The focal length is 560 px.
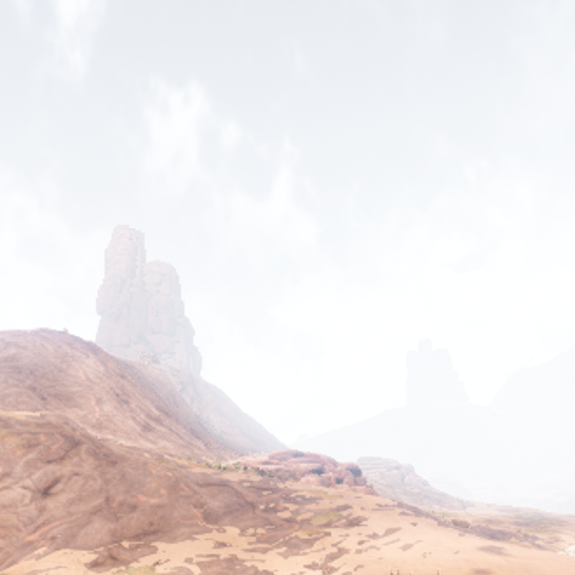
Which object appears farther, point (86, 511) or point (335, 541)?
point (86, 511)

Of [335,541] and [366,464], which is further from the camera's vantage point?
[366,464]

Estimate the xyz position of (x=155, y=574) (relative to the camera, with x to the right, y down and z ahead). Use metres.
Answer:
(-4.21, 9.28, 16.78)

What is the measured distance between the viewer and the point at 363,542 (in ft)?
63.5

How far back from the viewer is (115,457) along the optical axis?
26741mm

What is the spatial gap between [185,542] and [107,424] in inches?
741

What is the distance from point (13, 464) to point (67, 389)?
1576 cm

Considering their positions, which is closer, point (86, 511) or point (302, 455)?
point (86, 511)

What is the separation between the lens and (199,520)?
2216 cm

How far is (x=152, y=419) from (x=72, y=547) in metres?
22.9

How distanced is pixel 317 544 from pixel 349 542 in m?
1.21

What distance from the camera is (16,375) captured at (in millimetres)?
38991

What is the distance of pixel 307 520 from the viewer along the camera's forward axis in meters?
22.0

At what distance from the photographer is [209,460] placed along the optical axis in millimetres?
37339

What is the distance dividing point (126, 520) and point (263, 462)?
16041mm

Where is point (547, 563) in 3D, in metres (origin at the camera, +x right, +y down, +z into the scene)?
(8.40, 8.97, 16.40)

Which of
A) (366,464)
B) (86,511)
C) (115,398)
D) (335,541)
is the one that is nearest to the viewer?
(335,541)

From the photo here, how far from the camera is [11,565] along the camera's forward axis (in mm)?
19597

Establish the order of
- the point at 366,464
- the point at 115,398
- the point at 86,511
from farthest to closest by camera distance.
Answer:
the point at 366,464 > the point at 115,398 > the point at 86,511

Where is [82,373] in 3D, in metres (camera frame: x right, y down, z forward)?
(-15.83, 7.16, 43.45)

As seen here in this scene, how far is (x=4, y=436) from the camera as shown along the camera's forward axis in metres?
25.5

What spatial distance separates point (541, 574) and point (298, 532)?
930cm

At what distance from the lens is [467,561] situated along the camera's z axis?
16727 mm
